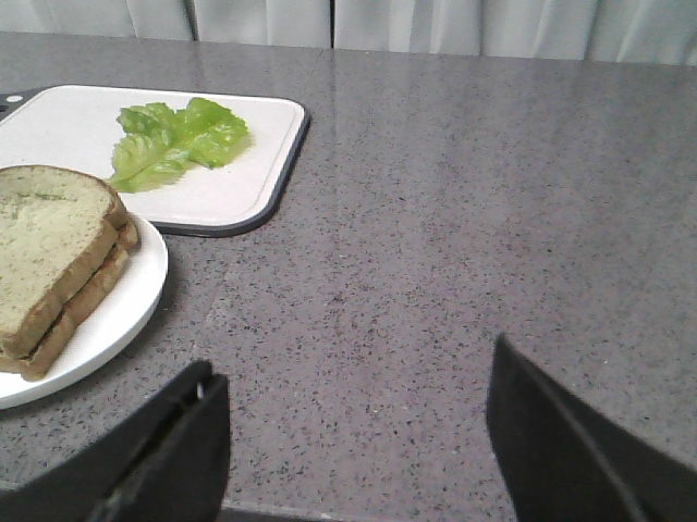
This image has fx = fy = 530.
sensor-to-point x=435, y=34 distance - 72.4 cm
more remote of point x=209, y=459 and point x=599, y=408 - Point x=599, y=408
depth to point x=419, y=491 - 26.6 cm
depth reading for point x=392, y=135 - 55.4 cm
point x=57, y=243 distance from viewpoint - 32.4 cm
point x=693, y=432 z-depth - 29.3 cm
Distance (point x=209, y=459, point x=57, y=243) - 27.0 cm
